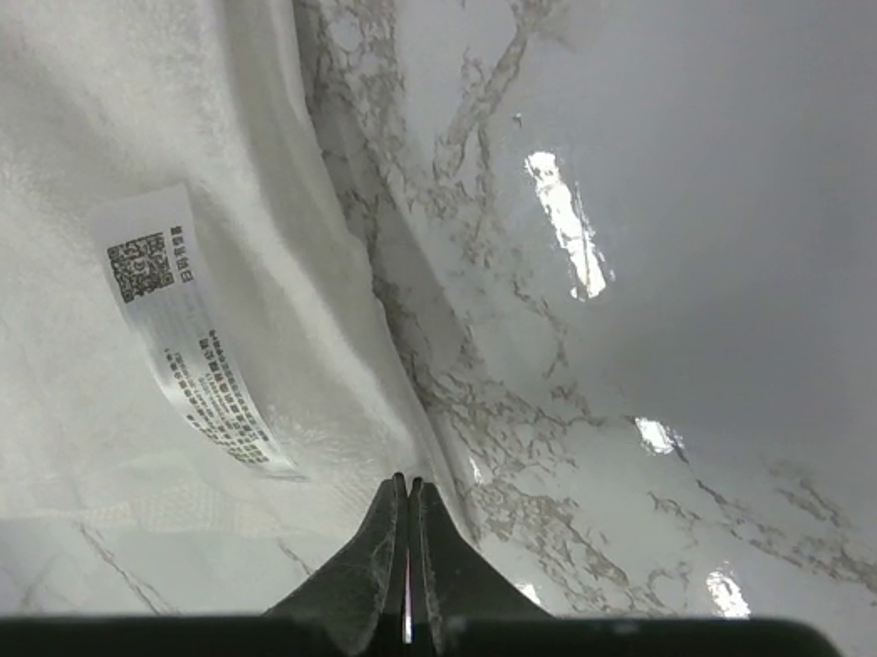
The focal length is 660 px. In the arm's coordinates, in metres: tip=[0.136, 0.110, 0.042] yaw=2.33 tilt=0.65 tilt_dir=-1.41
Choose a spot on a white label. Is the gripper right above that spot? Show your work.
White label: at (146, 242)
Spot straight below the gripper: (478, 428)
Offset right in the picture ≈ -0.071 m
Offset up in the picture ≈ 0.048 m
Picture right, in the arm's axes = (cos(yaw), sin(yaw)) = (cos(2.33), sin(2.33)) = (-0.688, 0.725)
Picture up, in the arm's axes = (-sin(yaw), cos(yaw)) = (-0.725, -0.688)
Move = offset right × picture right + offset up × picture up = -0.071 × (-0.688, 0.725) + 0.048 × (-0.725, -0.688) = (0.014, -0.084) m
Goal = tip + move = (0.136, 0.110) + (0.014, -0.084) = (0.150, 0.026) m
Length of the move = √(0.014² + (-0.084)²) = 0.085 m
Lined up (within 0.02 m)? 0.085 ≥ 0.02, so no
